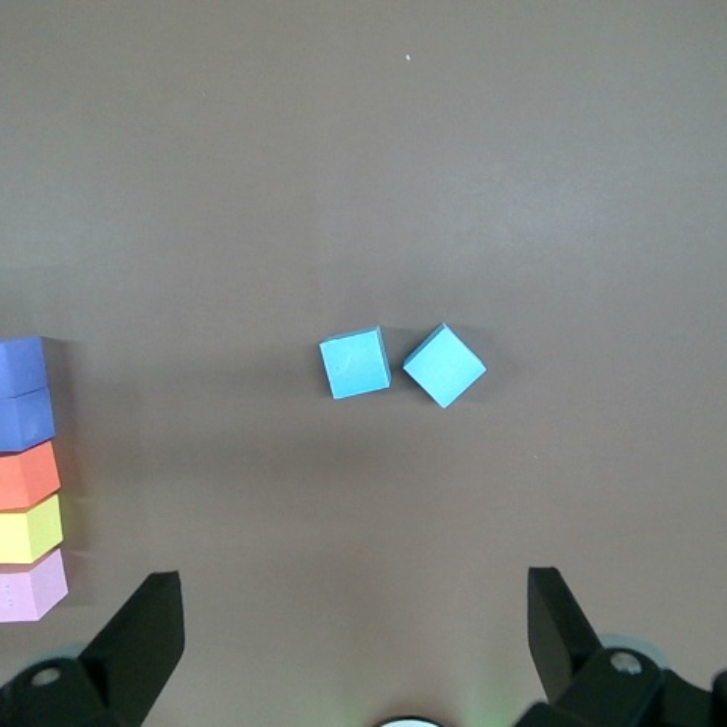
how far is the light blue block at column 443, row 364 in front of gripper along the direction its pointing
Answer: Approximately 17.3 inches.
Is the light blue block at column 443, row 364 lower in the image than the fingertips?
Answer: No.
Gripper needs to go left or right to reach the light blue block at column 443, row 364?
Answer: Right.
